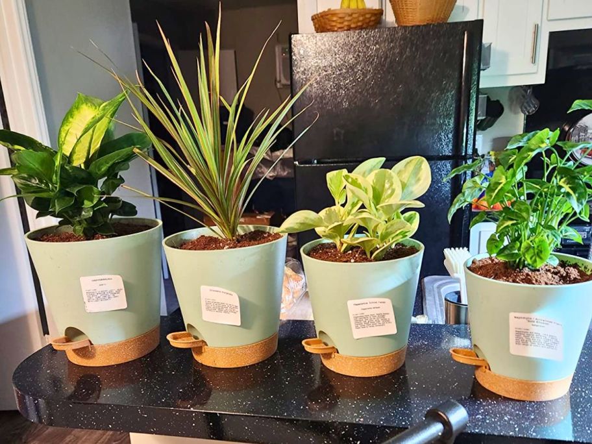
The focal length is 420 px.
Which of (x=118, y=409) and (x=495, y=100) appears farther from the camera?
(x=495, y=100)

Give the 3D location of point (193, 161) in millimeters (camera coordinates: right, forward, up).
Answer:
(-146, 607, 87)

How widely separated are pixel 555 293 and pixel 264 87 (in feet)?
10.9

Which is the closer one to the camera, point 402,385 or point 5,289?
point 402,385

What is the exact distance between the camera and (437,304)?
1.04 m

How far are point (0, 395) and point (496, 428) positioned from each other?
7.14 feet

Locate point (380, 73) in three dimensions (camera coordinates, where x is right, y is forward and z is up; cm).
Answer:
(32, 163, 57)

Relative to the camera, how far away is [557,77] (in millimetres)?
2289

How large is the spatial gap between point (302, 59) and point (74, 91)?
109cm

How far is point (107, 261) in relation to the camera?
2.08ft

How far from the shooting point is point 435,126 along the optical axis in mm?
1658

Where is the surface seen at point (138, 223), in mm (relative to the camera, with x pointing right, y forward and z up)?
(-272, 734, -3)

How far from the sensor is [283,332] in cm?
76

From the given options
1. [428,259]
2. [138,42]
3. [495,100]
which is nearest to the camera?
[428,259]

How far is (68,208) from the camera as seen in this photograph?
616 mm

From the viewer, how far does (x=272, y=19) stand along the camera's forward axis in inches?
136

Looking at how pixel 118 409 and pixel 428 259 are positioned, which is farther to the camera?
pixel 428 259

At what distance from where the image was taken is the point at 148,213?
2.52m

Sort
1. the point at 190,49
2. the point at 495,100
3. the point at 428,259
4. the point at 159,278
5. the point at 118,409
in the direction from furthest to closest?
the point at 190,49
the point at 495,100
the point at 428,259
the point at 159,278
the point at 118,409

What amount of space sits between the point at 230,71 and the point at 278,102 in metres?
0.48

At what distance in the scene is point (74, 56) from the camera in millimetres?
1948

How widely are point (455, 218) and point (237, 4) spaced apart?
260cm

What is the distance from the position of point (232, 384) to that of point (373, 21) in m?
1.55
